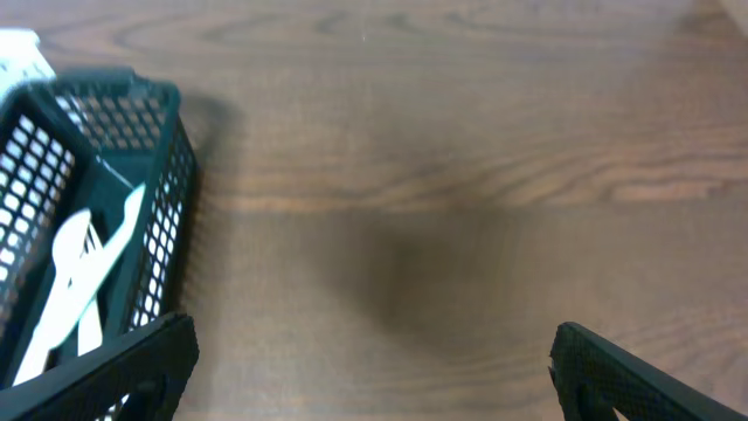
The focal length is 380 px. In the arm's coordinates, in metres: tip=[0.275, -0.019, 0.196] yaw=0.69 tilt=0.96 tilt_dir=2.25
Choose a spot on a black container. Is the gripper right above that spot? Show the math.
Black container: pixel (95, 138)
Spot straight below the gripper: (366, 402)
Gap right in the image ≈ -0.245 m
Gap up in the image ≈ 0.205 m
Image right, in the arm's axes = (cos(yaw), sin(yaw)) = (cos(0.69), sin(0.69)) = (0.771, 0.637)
Image up, in the arm's axes = (-sin(yaw), cos(yaw)) = (-0.637, 0.771)
Move = gap right × image right + gap up × image up = -0.245 × (0.771, 0.637) + 0.205 × (-0.637, 0.771) = (-0.319, 0.002) m
New position = tip + move = (0.275, -0.019) + (-0.319, 0.002) = (-0.044, -0.017) m
Distance to move = √((-0.319)² + 0.002²) = 0.319 m
Lined up (within 0.02 m)? 0.319 ≥ 0.02, so no
